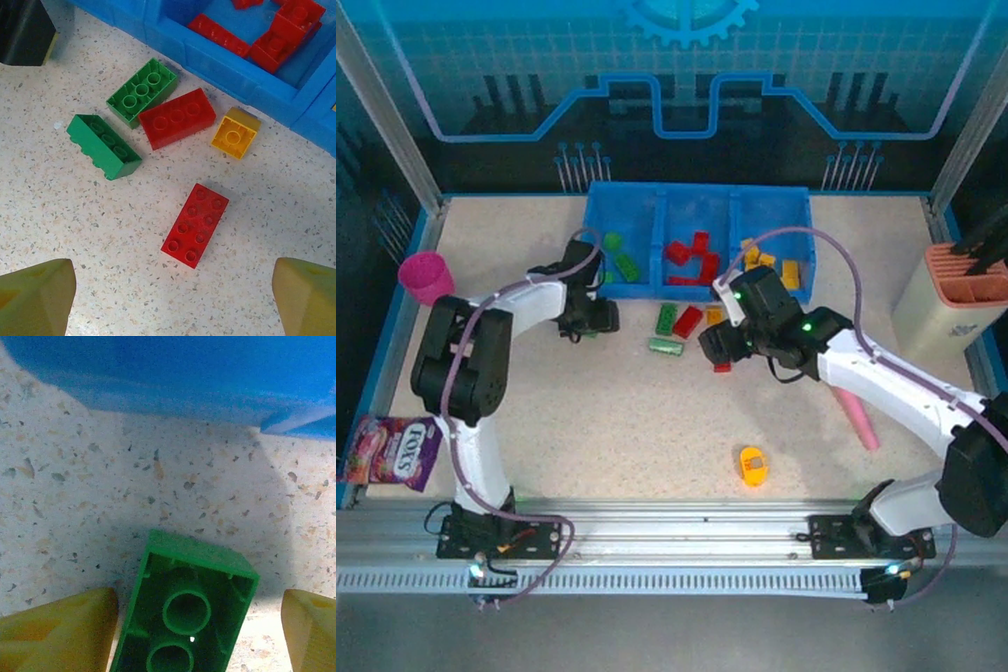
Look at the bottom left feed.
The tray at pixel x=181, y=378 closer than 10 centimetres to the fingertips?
yes
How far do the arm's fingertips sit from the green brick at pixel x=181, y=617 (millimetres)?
about 14 millimetres
